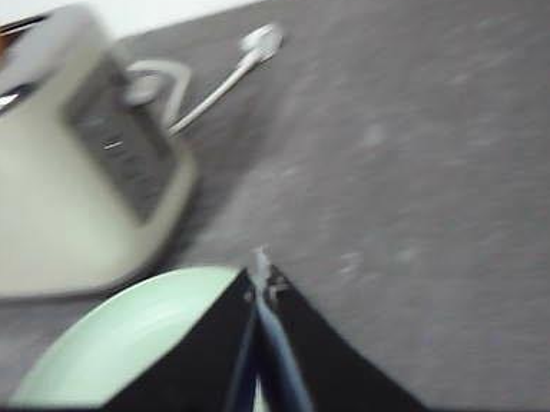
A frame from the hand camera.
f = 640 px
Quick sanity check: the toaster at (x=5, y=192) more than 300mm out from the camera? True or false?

true

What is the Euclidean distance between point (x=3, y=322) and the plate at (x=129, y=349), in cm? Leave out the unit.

14.5

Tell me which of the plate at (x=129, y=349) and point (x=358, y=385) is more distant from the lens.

plate at (x=129, y=349)

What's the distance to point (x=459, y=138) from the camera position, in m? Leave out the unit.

0.474

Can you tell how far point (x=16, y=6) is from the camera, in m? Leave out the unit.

0.945

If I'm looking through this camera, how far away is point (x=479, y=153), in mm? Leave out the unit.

453

